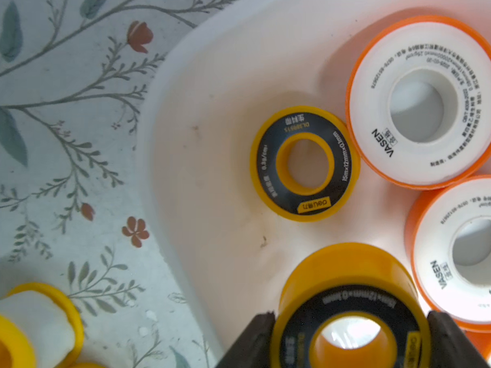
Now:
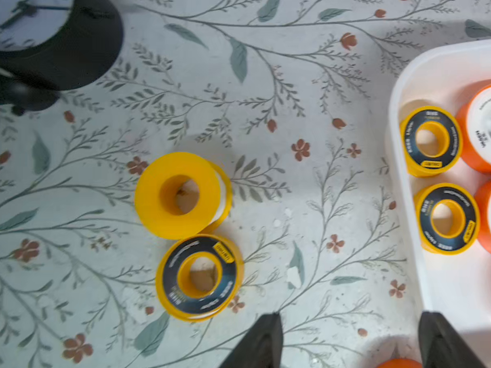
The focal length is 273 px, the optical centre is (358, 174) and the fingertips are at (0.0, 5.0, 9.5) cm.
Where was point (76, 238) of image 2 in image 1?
out of view
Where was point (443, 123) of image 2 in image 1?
[317, 131]
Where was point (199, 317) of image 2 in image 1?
out of view
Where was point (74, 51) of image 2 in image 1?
out of view
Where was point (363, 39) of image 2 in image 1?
[160, 24]
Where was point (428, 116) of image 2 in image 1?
[289, 126]
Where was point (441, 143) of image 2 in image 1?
[323, 164]
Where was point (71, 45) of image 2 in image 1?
out of view
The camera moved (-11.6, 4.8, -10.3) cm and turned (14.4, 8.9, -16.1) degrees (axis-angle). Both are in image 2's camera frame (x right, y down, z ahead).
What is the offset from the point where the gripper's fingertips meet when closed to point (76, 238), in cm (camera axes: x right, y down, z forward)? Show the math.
In image 1: out of view, so can't triangulate
Estimated depth ≈ 20.5 cm
Right of the camera ≈ -21.2 cm
Down from the camera ≈ 4.5 cm
Offset = (right, down, depth) - fingertips = (-21.2, 4.5, 20.5) - (0.0, 5.0, 9.5) = (-21.2, -0.5, 11.0) cm
Would the fingertips close on that exact spot? no
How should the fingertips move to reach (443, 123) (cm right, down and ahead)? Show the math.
In image 1: (317, 131)
Lens distortion: small
With the camera's turn undone = (317, 131) rotated by (-14.4, -8.9, 16.1) degrees = (278, 183)
Disparity in x = 278 - 443 = -165 px
Pixels from centre = 278 - 358 = -80 px
Depth = (focal length * move right - pixels from centre * move ahead) / disparity = (273 * (-11.6) - (-80) * (-10.3)) / (-165) = (-3166.8 - 824) / (-165) = -3990.8 / (-165) = 24.2 cm
Right of the camera ≈ 7.6 cm
Down from the camera ≈ -4.3 cm
Offset = (right, down, depth) - fingertips = (7.6, -4.3, 24.2) - (0.0, 5.0, 9.5) = (7.6, -9.3, 14.7) cm
Would the fingertips close on that exact spot? no
